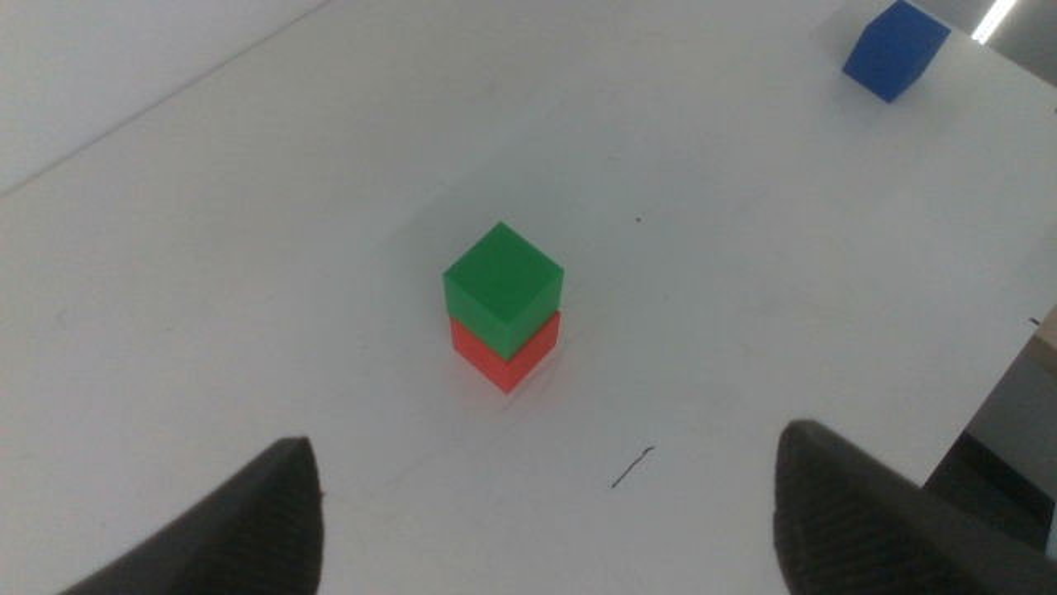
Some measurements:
Scanning the picture right to left like Arabic text, which would you reach first, the blue cube at pixel column 904, row 35 or the green cube at pixel column 504, row 278?
a) the green cube
b) the blue cube
Answer: b
Which way would a fan aimed from the green cube at pixel column 504, row 278 at the blue cube at pixel column 904, row 35 push the air, left or right as seen by the camera?
a) right
b) left
Answer: a
